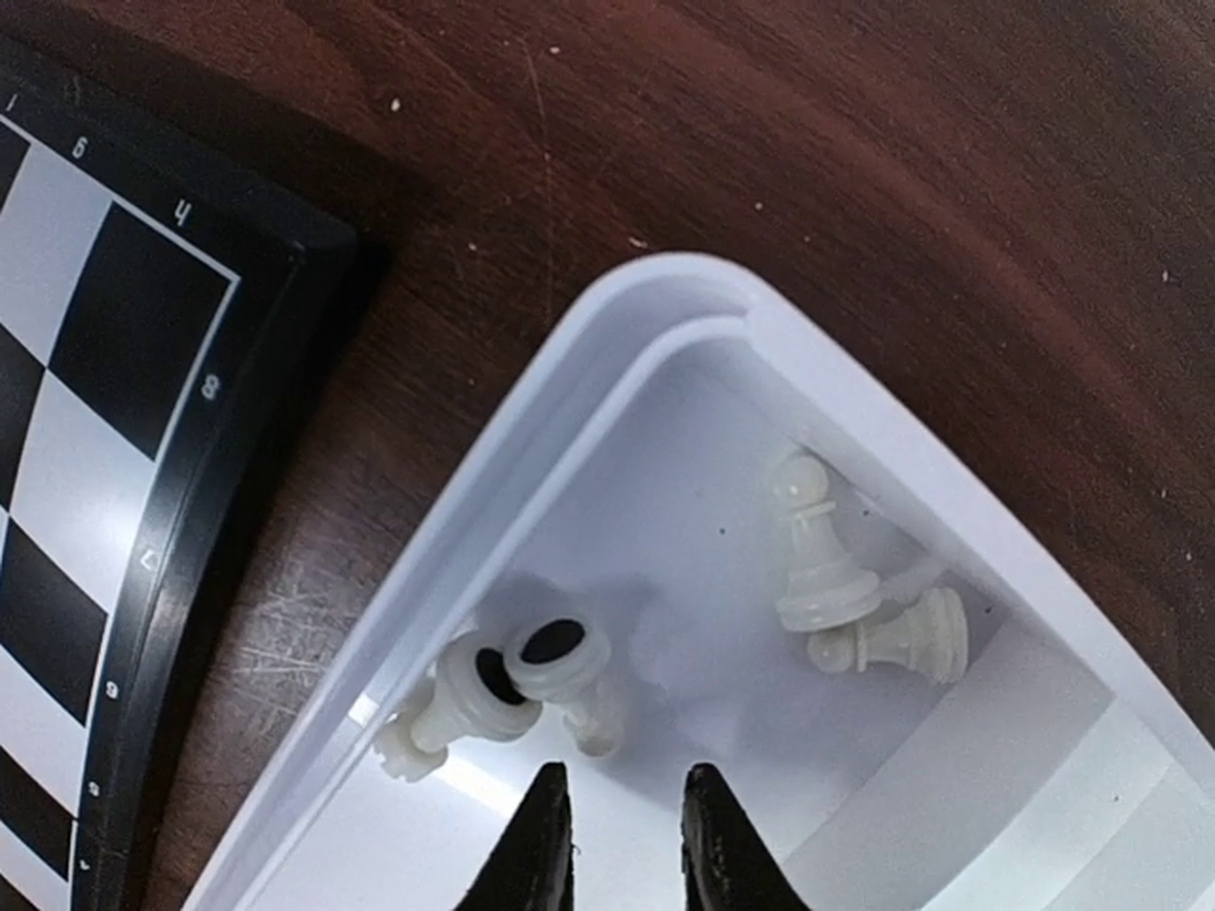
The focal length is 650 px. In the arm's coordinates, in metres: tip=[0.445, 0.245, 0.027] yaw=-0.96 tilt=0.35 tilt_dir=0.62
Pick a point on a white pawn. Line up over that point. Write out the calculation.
White pawn: pixel (925, 640)
Going straight down, the gripper lands at: (627, 765)
Gap right in the image ~ 0.046 m
Gap up in the image ~ 0.025 m
Image right, in the arm's axes = (cos(yaw), sin(yaw)) = (cos(-0.96), sin(-0.96)) = (0.574, -0.819)
Image up, in the arm's axes = (-sin(yaw), cos(yaw)) = (0.819, 0.574)
Move = gap right * image right + gap up * image up = 0.046 * (0.574, -0.819) + 0.025 * (0.819, 0.574) = (0.047, -0.023) m
New position = tip + move = (0.445, 0.245) + (0.047, -0.023) = (0.492, 0.222) m
Distance to move = sqrt(0.047**2 + (-0.023)**2) = 0.052 m
Lined up before the move (within 0.02 m)? 0.052 >= 0.02, so no
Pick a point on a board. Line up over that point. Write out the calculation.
Board: pixel (166, 279)
Going straight down, the gripper lands at: (627, 765)
Gap right in the image ~ -0.069 m
Gap up in the image ~ 0.083 m
Image right, in the arm's axes = (cos(yaw), sin(yaw)) = (cos(-0.96), sin(-0.96)) = (0.574, -0.819)
Image up, in the arm's axes = (-sin(yaw), cos(yaw)) = (0.819, 0.574)
Move = gap right * image right + gap up * image up = -0.069 * (0.574, -0.819) + 0.083 * (0.819, 0.574) = (0.028, 0.104) m
New position = tip + move = (0.445, 0.245) + (0.028, 0.104) = (0.473, 0.349) m
Distance to move = sqrt(0.028**2 + 0.104**2) = 0.108 m
Lined up before the move (within 0.02 m)? 0.108 >= 0.02, so no
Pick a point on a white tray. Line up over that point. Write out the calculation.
White tray: pixel (1048, 782)
Going straight down, the gripper lands at: (627, 765)
Gap right in the image ~ 0.060 m
Gap up in the image ~ 0.008 m (measured in the arm's xy plane; from this camera angle, the point appears below the landing spot)
Image right, in the arm's axes = (cos(yaw), sin(yaw)) = (cos(-0.96), sin(-0.96)) = (0.574, -0.819)
Image up, in the arm's axes = (-sin(yaw), cos(yaw)) = (0.819, 0.574)
Move = gap right * image right + gap up * image up = 0.060 * (0.574, -0.819) + 0.008 * (0.819, 0.574) = (0.041, -0.045) m
New position = tip + move = (0.445, 0.245) + (0.041, -0.045) = (0.486, 0.200) m
Distance to move = sqrt(0.041**2 + (-0.045)**2) = 0.061 m
Lined up before the move (within 0.02 m)? 0.061 >= 0.02, so no
